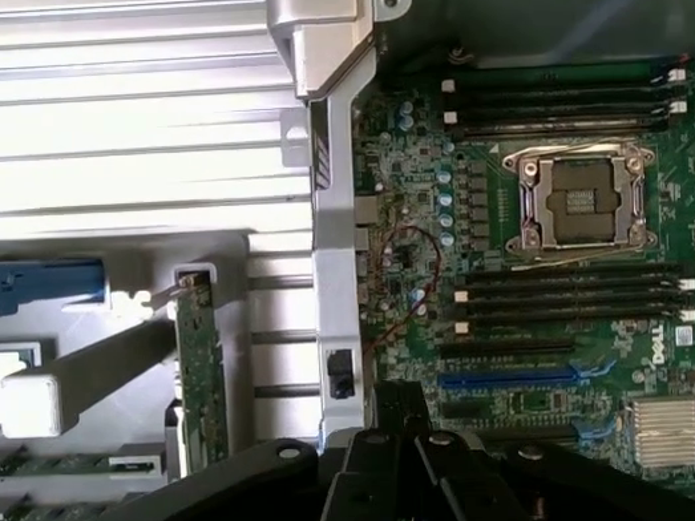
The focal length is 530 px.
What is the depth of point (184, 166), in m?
0.376
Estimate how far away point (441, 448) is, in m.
0.105
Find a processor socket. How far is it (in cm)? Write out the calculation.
Pixel: (581, 190)
Opposite edges: (521, 201), (641, 193)
Apparent size = sqrt((641 - 521)^2 + (201 - 193)^2) = 120 px
Actual size ≈ 8.1 cm
Depth = focal length * actual size / apparent size = 530 * 8.1 / 120 = 35.8 cm
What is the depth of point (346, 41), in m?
0.206
